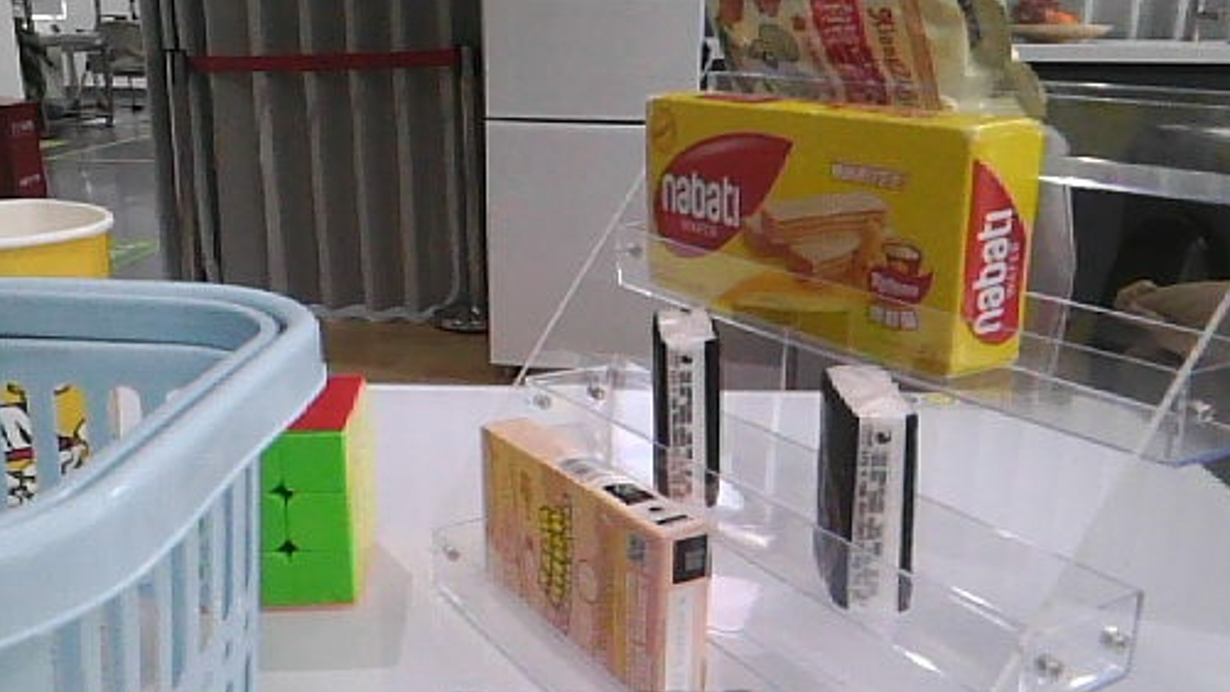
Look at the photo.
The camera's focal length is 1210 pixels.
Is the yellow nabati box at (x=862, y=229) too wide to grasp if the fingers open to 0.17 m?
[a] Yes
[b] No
b
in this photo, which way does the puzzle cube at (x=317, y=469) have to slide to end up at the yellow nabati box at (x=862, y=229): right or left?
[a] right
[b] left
a
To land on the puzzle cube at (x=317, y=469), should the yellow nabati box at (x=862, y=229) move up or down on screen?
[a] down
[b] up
a
